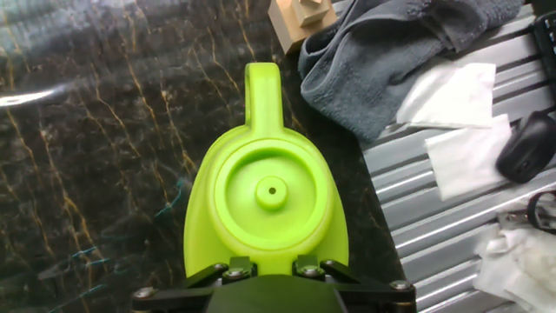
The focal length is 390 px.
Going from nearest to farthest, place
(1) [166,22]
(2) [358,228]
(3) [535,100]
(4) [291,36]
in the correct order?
(4) [291,36], (1) [166,22], (2) [358,228], (3) [535,100]

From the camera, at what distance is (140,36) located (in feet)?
1.59

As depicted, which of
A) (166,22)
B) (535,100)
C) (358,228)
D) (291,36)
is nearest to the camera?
(291,36)

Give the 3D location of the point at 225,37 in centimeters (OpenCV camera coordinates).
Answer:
(-7.0, -14.6, 50.0)

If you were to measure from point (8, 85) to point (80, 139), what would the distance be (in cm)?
10.2

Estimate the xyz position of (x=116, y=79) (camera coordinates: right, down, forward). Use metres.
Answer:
(-0.200, -0.089, 0.480)

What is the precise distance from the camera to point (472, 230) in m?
0.56

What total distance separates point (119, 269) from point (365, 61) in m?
0.39

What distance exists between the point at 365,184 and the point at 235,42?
0.25m

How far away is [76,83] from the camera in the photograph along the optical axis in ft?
1.55

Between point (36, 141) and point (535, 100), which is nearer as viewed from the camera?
point (36, 141)

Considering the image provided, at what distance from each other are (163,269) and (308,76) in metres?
0.29

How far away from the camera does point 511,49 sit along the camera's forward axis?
0.56 meters

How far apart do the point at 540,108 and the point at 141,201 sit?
22.42 inches

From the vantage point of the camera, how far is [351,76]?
1.563 ft

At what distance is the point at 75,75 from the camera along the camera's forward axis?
0.47m

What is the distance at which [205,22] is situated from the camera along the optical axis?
496 mm

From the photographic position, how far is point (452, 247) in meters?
0.55

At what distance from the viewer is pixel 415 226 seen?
0.54 metres

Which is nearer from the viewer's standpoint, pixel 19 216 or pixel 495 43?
pixel 19 216

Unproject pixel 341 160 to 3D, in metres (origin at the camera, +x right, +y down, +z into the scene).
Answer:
(0.082, 0.010, 0.524)

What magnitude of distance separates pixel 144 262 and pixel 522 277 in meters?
0.51

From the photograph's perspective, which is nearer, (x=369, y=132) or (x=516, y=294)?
(x=369, y=132)
